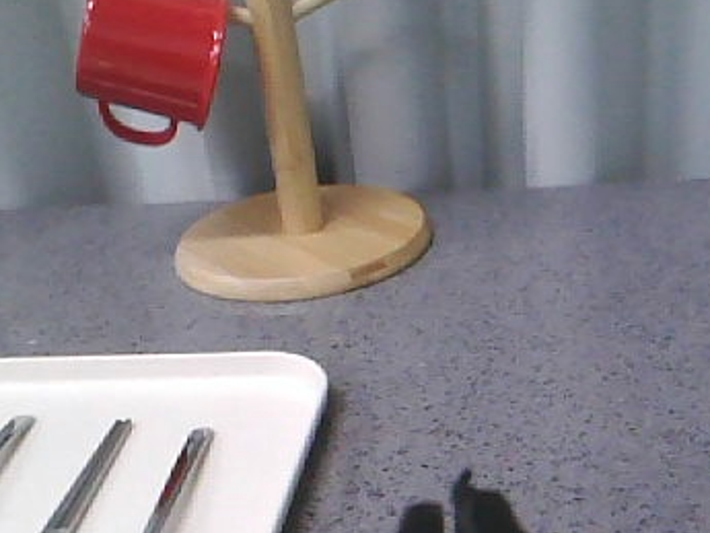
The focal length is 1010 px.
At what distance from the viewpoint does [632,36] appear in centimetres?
61.7

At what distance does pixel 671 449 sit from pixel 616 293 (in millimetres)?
137

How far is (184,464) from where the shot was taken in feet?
1.34

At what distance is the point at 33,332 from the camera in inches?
21.35

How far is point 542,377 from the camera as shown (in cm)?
44.4

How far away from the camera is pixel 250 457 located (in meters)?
0.41

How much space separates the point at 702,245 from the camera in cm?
55.2

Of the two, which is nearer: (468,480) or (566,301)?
(468,480)

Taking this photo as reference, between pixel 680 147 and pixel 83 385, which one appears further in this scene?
pixel 680 147

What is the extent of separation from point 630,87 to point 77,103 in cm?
36.8

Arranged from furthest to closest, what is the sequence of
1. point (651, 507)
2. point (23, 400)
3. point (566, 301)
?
1. point (566, 301)
2. point (23, 400)
3. point (651, 507)

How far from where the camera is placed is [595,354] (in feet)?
1.50

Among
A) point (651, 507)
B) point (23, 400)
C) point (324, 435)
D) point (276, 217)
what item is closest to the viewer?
point (651, 507)

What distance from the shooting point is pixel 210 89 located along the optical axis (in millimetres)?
523

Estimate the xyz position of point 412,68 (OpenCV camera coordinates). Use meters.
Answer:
(0.037, -0.124, 0.642)

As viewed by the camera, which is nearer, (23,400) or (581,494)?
(581,494)

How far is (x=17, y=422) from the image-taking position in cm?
45.3

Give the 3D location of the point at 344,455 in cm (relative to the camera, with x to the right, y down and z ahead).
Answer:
(-0.4, 7.6, 40.8)

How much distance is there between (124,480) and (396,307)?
17.1 centimetres

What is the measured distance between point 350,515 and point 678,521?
0.12 m

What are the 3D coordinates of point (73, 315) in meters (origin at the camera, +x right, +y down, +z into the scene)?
(-0.149, 0.027, 0.555)

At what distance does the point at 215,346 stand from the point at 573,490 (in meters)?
0.21

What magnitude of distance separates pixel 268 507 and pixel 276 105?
0.26 m
